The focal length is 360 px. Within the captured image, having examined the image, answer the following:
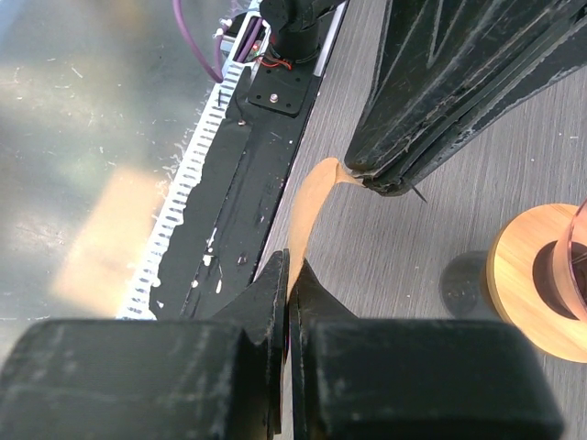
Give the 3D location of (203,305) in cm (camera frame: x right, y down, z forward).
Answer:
(-10.1, 9.5, 39.7)

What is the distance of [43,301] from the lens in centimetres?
39.5

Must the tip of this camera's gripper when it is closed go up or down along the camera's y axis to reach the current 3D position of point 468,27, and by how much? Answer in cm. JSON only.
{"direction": "up", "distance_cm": 6.9}

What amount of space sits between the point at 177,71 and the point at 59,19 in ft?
0.625

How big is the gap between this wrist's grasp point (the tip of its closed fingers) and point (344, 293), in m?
0.267

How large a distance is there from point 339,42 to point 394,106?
0.431 metres

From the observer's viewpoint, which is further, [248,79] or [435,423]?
[248,79]

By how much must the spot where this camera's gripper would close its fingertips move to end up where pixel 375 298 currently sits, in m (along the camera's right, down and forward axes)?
(0.093, 0.070, 0.252)

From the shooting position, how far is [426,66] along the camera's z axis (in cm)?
10.5

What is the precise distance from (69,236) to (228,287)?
7.77 inches

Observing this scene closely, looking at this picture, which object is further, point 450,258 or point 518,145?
point 518,145

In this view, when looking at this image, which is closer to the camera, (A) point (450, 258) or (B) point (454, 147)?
(B) point (454, 147)

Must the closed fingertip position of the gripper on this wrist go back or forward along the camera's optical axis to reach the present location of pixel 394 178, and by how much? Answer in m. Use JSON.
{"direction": "back", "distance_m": 0.038}

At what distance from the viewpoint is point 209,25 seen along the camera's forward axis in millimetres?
494

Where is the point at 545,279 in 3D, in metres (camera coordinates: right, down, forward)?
(0.181, 0.043, 0.257)

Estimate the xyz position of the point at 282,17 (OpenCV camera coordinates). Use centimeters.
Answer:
(-1.3, -21.4, 37.8)

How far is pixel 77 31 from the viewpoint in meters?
0.487

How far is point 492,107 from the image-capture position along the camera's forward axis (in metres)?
0.098

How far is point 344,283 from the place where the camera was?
0.405 m

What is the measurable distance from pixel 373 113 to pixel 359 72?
0.396 metres

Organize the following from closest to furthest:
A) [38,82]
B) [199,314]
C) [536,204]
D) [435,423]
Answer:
[435,423] < [199,314] < [536,204] < [38,82]

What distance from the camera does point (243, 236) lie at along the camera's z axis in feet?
1.369

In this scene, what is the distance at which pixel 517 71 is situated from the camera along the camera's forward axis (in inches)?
3.63

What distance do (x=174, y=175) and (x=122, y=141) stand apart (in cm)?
8.3

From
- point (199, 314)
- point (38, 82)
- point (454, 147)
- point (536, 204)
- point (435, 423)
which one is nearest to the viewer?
point (435, 423)

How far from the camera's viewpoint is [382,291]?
15.86 inches

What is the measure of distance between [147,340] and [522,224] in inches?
12.21
